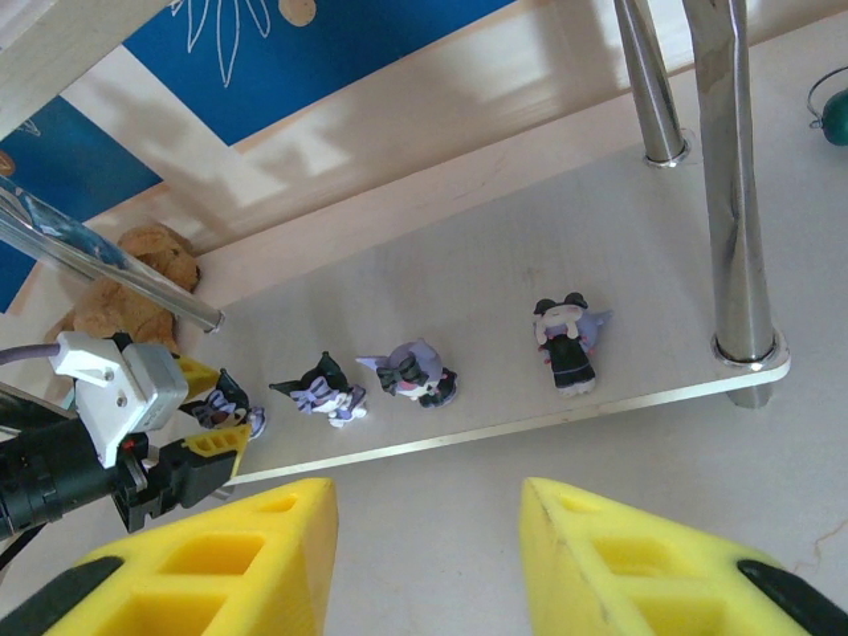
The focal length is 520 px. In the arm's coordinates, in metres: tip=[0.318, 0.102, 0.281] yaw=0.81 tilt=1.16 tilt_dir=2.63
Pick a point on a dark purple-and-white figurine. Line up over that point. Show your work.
Dark purple-and-white figurine: pixel (414, 371)
Where the gripper would land: (668, 633)
Gap right in the picture ≈ -0.096 m
Gap up in the picture ≈ 0.133 m
Picture right, in the arm's axes = (cos(yaw), sin(yaw)) = (cos(0.81), sin(0.81)) = (0.689, 0.724)
Picture up, in the arm's axes = (-sin(yaw), cos(yaw)) = (-0.724, 0.689)
Move = gap right * picture right + gap up * picture up = -0.096 * (0.689, 0.724) + 0.133 * (-0.724, 0.689) = (-0.162, 0.022) m
New position = tip + move = (0.318, 0.102) + (-0.162, 0.022) = (0.156, 0.124) m
Length of the move = sqrt((-0.162)^2 + 0.022^2) = 0.163 m
Lined up before moving (within 0.02 m)? 0.163 >= 0.02, so no
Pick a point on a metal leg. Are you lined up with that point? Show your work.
Metal leg: pixel (667, 146)
Where the gripper would land: (668, 633)
Gap right in the picture ≈ 0.082 m
Gap up in the picture ≈ 0.278 m
Picture right, in the arm's axes = (cos(yaw), sin(yaw)) = (cos(0.81), sin(0.81)) = (0.689, 0.724)
Picture up, in the arm's axes = (-sin(yaw), cos(yaw)) = (-0.724, 0.689)
Move = gap right * picture right + gap up * picture up = 0.082 * (0.689, 0.724) + 0.278 * (-0.724, 0.689) = (-0.145, 0.251) m
New position = tip + move = (0.318, 0.102) + (-0.145, 0.251) = (0.173, 0.353) m
Length of the move = sqrt((-0.145)^2 + 0.251^2) = 0.290 m
Lined up (within 0.02 m)? 0.290 >= 0.02, so no
